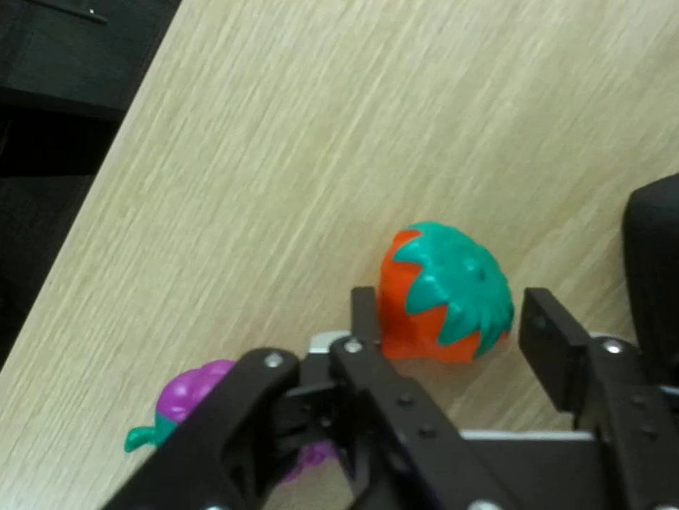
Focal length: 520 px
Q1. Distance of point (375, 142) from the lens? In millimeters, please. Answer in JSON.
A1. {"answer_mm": 179}

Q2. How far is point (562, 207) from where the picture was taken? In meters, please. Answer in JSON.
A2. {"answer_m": 0.174}

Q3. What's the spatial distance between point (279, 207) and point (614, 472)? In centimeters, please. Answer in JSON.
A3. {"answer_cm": 13.6}

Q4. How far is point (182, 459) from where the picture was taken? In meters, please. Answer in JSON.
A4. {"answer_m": 0.088}

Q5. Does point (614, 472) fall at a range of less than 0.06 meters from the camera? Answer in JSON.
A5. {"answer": false}

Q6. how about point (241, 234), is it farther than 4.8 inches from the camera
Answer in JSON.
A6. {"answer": true}

